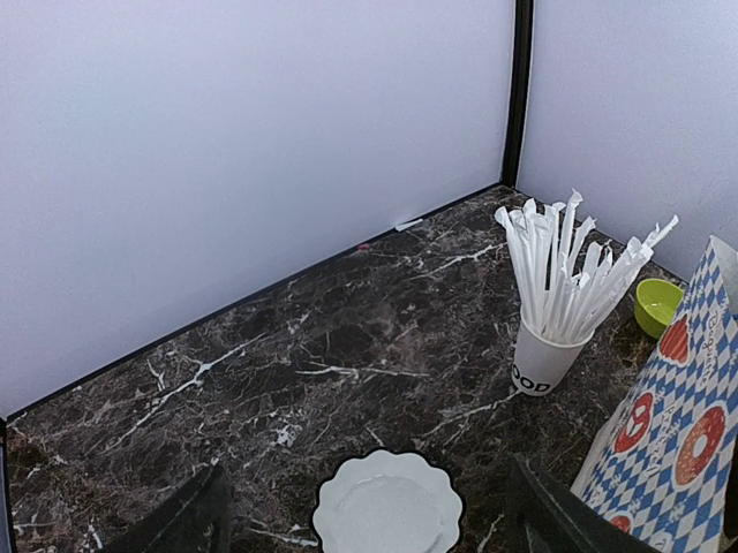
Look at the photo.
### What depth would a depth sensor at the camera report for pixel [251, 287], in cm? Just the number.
63.9

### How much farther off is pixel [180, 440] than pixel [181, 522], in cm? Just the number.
35.6

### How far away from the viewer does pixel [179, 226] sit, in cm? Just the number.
51.2

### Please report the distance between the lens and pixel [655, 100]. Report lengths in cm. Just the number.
55.1

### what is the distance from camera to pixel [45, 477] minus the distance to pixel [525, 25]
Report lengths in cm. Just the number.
-33.0

